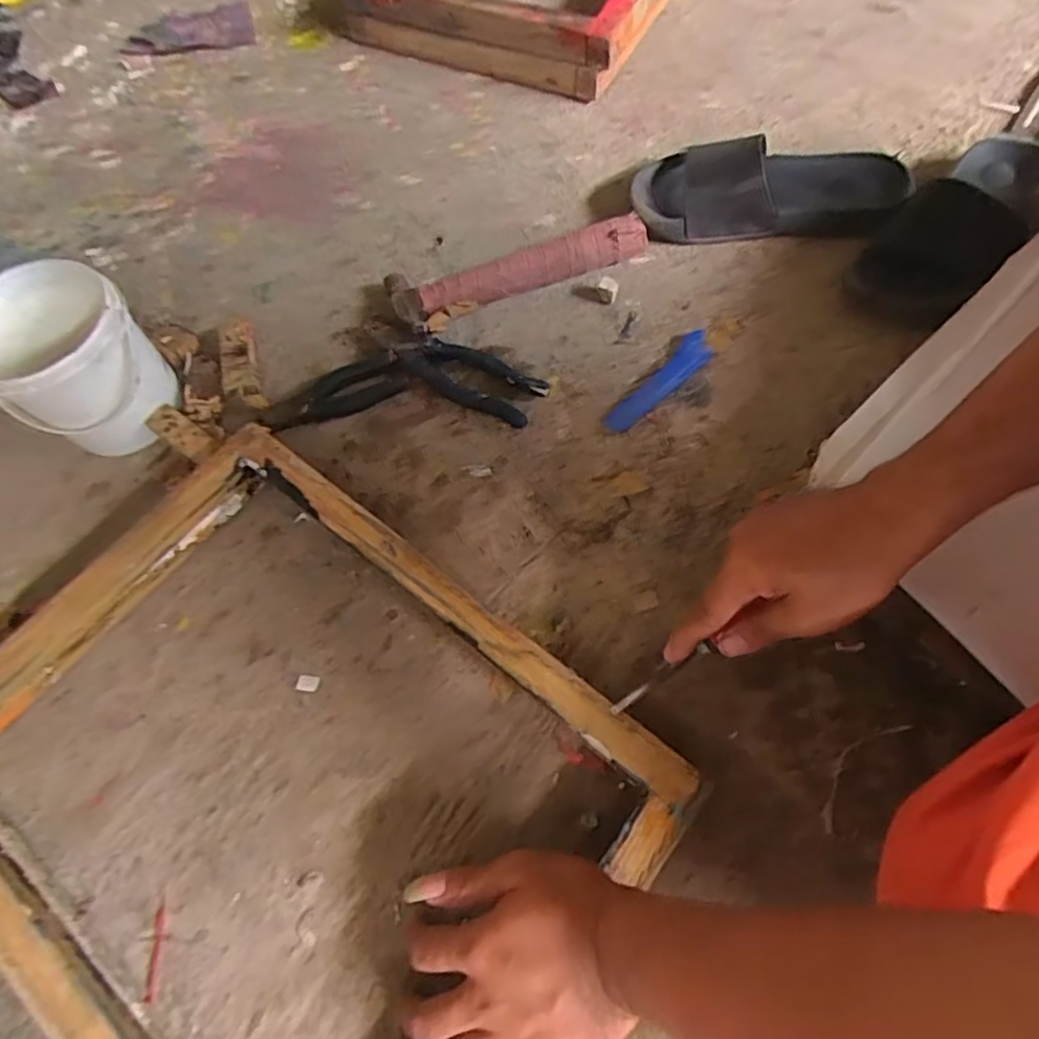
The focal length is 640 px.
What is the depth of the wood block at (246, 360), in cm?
61.2
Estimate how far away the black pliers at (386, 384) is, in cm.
60.1
